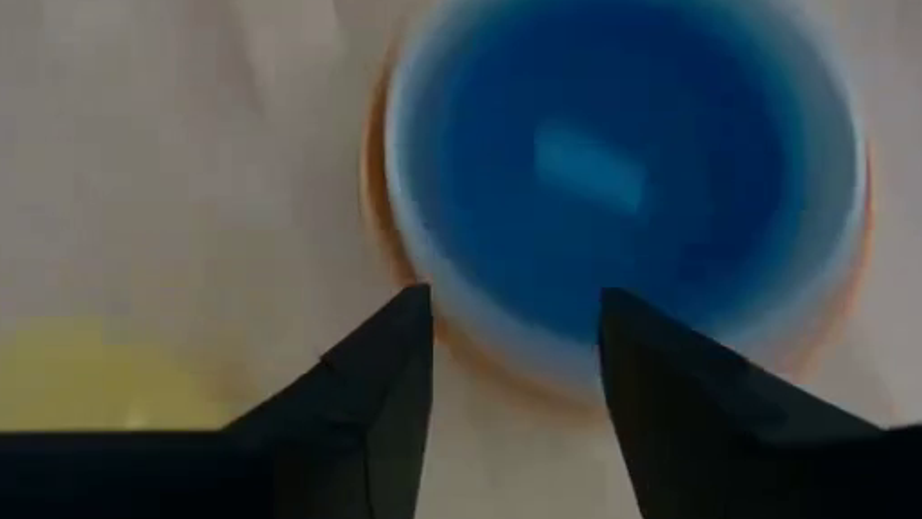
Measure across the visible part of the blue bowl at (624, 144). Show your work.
Physical size ≈ 15.8 cm
Edge pixels: (392, 199), (852, 118)
Apparent size = √((852 − 392)² + (199 − 118)²) = 467 px
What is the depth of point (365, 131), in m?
0.247
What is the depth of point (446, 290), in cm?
19.1
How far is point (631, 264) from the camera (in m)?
0.229
